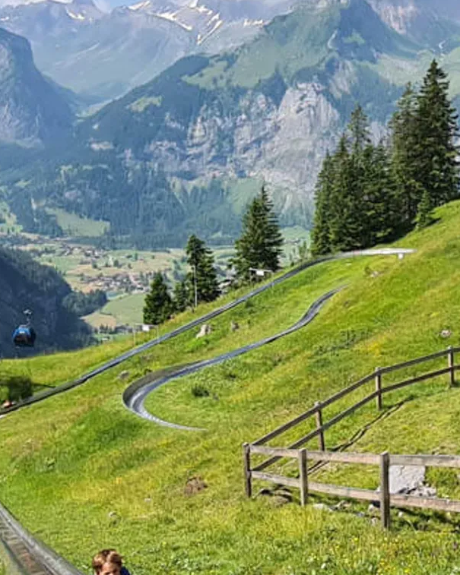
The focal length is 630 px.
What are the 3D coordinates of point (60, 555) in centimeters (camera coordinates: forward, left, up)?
(1595, 423, -676)

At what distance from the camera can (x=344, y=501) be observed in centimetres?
1542

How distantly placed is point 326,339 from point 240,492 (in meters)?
24.1

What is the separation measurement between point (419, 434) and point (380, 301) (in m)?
27.7

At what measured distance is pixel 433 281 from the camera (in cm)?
4692

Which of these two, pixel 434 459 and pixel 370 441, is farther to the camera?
pixel 370 441

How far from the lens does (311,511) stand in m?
14.4

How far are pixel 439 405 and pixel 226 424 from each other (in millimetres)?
14629

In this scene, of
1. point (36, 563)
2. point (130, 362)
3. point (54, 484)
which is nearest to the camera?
point (36, 563)

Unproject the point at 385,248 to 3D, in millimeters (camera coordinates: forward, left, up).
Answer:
(78729, -19741, 4924)

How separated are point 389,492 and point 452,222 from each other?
2633 inches

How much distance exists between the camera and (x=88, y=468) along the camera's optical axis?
108ft

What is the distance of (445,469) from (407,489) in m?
1.92

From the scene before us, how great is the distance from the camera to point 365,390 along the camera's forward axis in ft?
87.8

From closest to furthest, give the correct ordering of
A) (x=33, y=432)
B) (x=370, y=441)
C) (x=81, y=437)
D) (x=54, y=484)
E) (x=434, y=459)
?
(x=434, y=459) < (x=370, y=441) < (x=54, y=484) < (x=81, y=437) < (x=33, y=432)

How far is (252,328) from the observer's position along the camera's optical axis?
2441 inches

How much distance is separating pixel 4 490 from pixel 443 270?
112 ft

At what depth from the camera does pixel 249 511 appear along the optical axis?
16.4 m

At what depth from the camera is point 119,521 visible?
67.0 feet

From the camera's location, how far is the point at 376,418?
2269cm

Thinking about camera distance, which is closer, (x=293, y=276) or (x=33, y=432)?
(x=33, y=432)

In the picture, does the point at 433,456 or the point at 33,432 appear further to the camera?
the point at 33,432

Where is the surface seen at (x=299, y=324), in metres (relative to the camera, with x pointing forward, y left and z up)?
(55.90, -6.21, -3.39)
